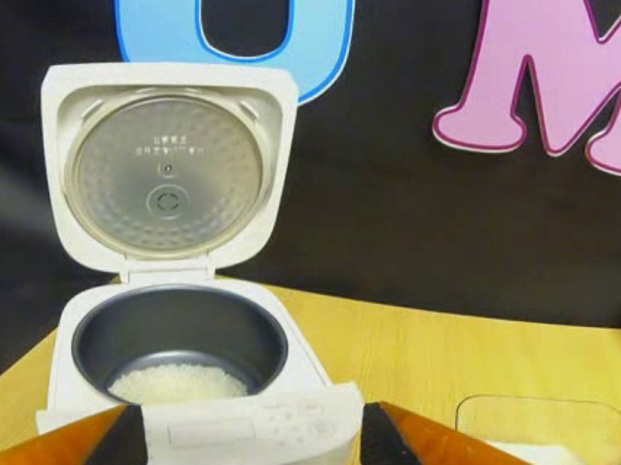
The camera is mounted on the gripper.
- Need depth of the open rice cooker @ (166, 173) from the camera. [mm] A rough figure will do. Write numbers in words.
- four hundred thirty-seven millimetres
